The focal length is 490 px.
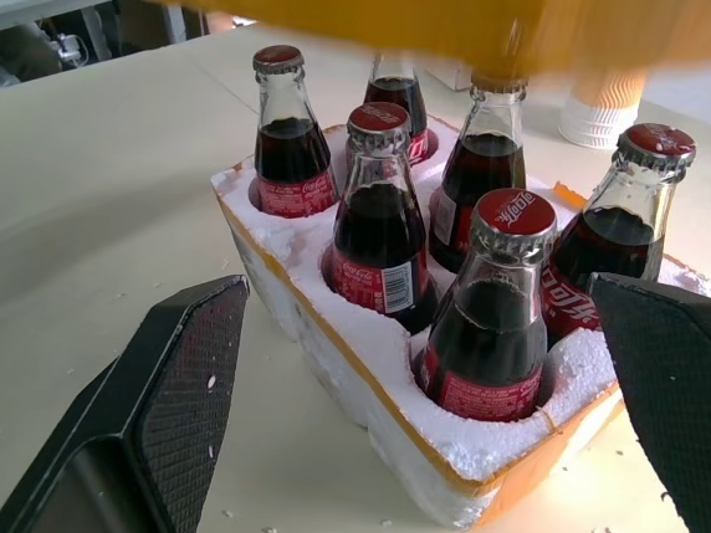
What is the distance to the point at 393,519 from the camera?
0.263 m

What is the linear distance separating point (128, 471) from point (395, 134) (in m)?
0.183

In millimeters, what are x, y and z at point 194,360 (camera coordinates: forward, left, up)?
(73, 24, -14)

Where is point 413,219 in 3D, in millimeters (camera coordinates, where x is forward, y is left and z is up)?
(242, -28, 23)

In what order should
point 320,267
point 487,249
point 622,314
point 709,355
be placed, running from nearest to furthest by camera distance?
point 709,355 < point 622,314 < point 487,249 < point 320,267

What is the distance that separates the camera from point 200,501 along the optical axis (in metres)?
0.073

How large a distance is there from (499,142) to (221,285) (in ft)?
0.673

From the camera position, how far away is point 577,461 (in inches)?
11.01

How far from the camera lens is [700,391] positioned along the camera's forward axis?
0.070 m

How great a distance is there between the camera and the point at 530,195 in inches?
6.73

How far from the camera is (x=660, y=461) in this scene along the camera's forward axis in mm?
79

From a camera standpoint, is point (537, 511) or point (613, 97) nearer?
point (537, 511)

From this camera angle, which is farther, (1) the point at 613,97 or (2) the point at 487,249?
(1) the point at 613,97

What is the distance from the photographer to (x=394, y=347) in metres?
0.227

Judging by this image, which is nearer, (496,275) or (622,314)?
(622,314)

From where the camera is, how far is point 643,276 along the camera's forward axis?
0.710ft

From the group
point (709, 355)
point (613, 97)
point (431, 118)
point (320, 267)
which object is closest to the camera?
point (709, 355)

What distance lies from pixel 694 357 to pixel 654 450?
0.019 metres

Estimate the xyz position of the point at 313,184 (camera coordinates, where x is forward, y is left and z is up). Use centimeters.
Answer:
(29.7, 2.5, 5.0)

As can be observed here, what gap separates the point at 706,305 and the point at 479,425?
0.426ft

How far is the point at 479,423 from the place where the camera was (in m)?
0.194

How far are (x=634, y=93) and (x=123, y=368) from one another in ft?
1.844

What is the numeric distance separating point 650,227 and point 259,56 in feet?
0.689
